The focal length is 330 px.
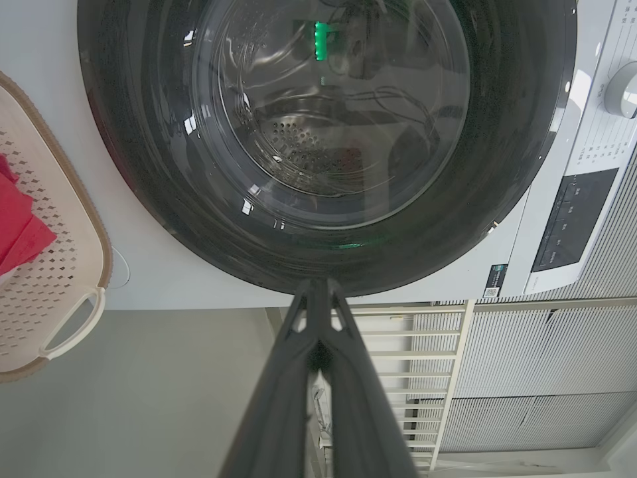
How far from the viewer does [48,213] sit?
0.42 m

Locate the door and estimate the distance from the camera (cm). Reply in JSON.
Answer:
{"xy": [329, 133], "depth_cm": 38.3}

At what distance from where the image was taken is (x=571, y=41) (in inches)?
10.20

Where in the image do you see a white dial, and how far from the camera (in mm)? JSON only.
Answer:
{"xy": [634, 90], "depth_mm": 308}

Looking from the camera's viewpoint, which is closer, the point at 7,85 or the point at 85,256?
the point at 7,85

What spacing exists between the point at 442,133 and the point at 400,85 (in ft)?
0.23

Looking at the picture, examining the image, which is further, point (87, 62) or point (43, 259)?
point (43, 259)

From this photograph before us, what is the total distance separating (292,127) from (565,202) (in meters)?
0.36

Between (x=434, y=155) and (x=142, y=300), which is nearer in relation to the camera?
(x=434, y=155)

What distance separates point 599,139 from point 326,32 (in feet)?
1.10

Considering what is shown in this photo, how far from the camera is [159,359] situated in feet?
2.59

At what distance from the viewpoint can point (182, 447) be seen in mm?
870

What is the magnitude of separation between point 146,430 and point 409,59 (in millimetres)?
878

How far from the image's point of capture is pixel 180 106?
346 millimetres

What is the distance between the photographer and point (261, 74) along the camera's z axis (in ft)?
1.16

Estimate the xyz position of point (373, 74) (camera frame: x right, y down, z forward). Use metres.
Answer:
(0.060, -0.179, 0.342)

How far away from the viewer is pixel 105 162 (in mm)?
396

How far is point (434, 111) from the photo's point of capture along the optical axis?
0.34 metres

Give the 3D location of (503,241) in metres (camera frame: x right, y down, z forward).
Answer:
(0.254, 0.005, 0.432)
